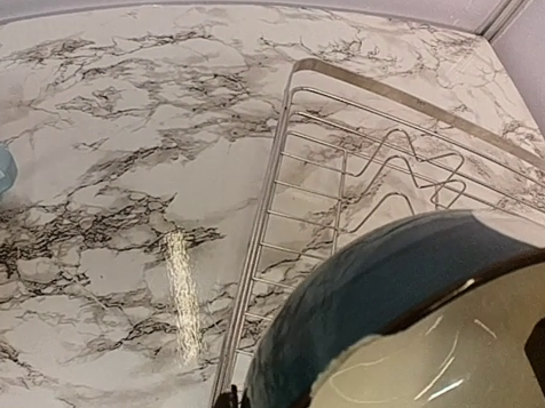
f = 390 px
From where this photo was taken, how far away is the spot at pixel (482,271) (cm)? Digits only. 5.9
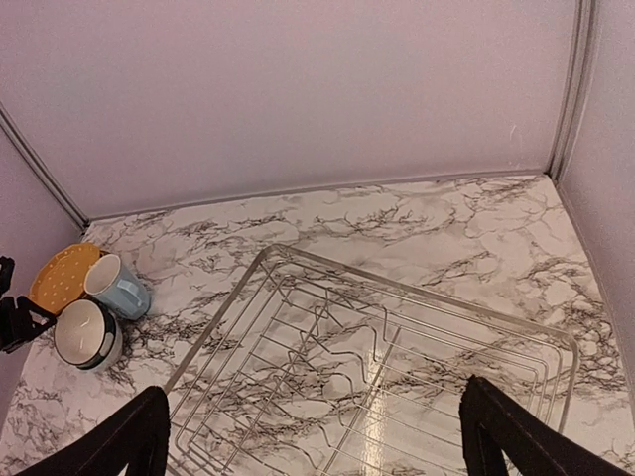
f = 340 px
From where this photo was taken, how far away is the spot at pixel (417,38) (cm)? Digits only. 44.0
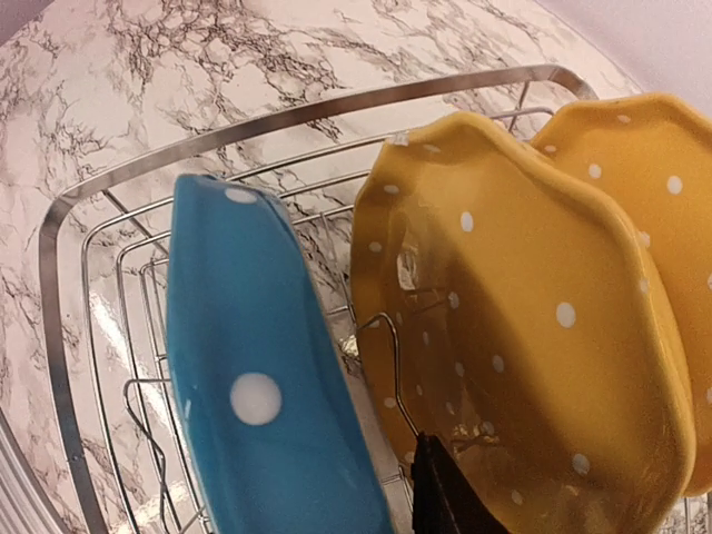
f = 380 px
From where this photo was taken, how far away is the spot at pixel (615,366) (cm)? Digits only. 7.3
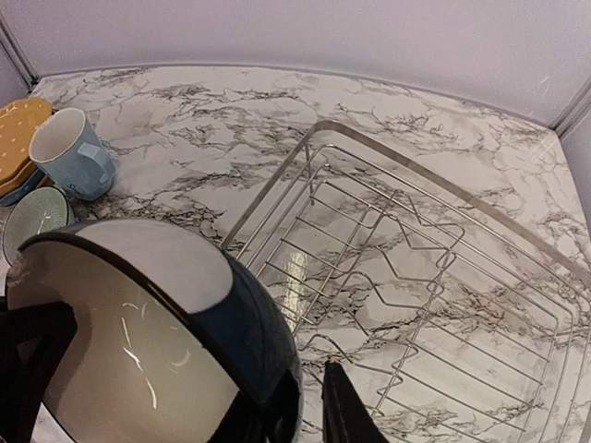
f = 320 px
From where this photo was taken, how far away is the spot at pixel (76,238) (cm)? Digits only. 6.6
